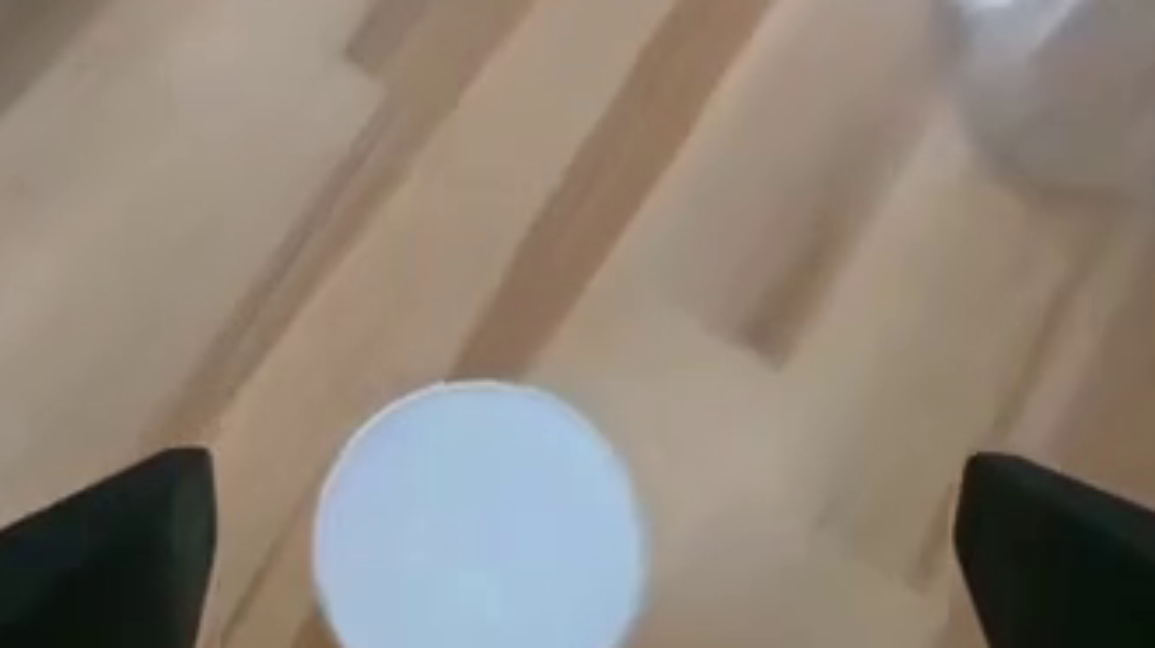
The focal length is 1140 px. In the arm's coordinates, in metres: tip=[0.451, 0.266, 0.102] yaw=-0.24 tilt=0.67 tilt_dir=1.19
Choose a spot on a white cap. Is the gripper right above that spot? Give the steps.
White cap: at (481, 544)
Spot straight below the gripper: (551, 554)
Gap right in the image: about -0.009 m
Gap up in the image: about 0.001 m
Image right, in the arm's axes = (cos(yaw), sin(yaw)) = (cos(-0.24), sin(-0.24)) = (0.971, -0.238)
Image up, in the arm's axes = (-sin(yaw), cos(yaw)) = (0.238, 0.971)
Move = gap right * image right + gap up * image up = -0.009 * (0.971, -0.238) + 0.001 * (0.238, 0.971) = (-0.009, 0.003) m
New position = tip + move = (0.451, 0.266) + (-0.009, 0.003) = (0.442, 0.269) m
Distance to move = sqrt((-0.009)^2 + 0.003^2) = 0.009 m
Lined up (within 0.02 m)? 0.009 < 0.02, so yes
